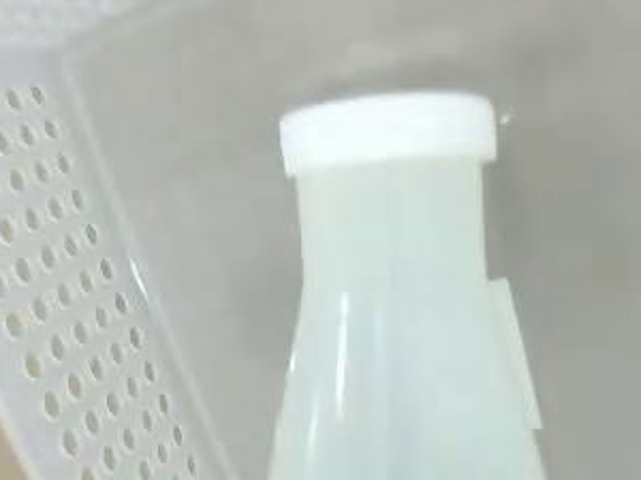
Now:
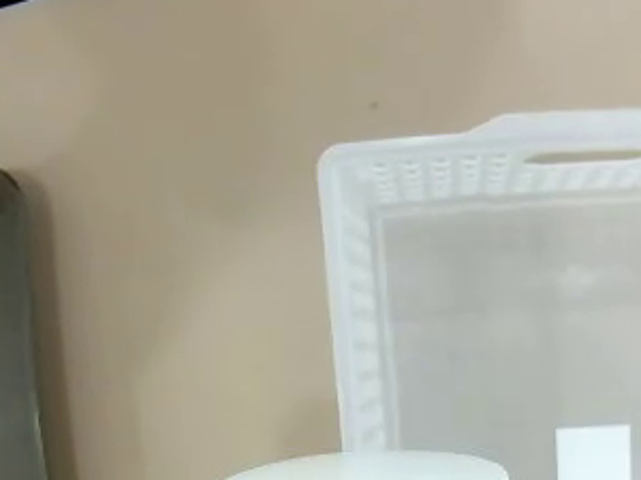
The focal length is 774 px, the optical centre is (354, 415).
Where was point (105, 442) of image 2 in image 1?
out of view
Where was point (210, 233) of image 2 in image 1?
out of view
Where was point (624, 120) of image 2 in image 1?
out of view
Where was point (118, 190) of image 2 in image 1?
out of view
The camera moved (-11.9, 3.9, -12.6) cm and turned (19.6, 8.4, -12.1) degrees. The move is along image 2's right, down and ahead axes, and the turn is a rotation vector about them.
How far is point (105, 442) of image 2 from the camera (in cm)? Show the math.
Match in image 1: out of view, so can't triangulate
Depth ≈ 38.1 cm
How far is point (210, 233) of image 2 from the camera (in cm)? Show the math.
Match in image 1: out of view, so can't triangulate
Depth ≈ 36.7 cm
